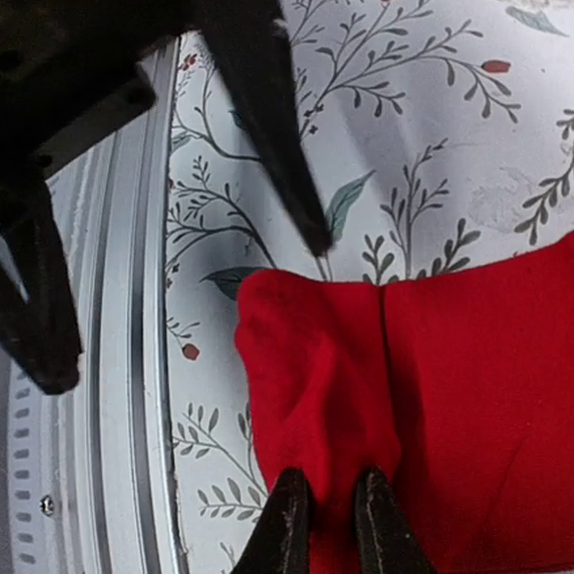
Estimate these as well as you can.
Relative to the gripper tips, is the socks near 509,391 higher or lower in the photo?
The socks near 509,391 is higher in the photo.

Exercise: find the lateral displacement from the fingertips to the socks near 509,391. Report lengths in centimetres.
From here, 4.4cm right.

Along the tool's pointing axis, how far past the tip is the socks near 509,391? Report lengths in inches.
Roughly 0.6in.

